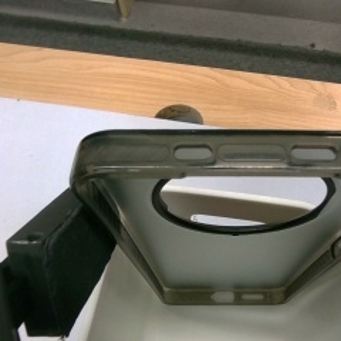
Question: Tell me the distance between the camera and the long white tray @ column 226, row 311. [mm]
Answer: Around 184 millimeters

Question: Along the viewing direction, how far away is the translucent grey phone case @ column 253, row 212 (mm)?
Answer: Around 133 millimeters

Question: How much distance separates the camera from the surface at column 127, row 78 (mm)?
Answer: Around 344 millimeters

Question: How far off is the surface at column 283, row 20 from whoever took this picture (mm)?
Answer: Around 1333 millimeters

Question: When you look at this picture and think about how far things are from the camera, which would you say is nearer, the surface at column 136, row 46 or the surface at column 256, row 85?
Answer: The surface at column 256, row 85

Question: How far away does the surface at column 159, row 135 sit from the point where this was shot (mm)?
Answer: Around 62 millimeters

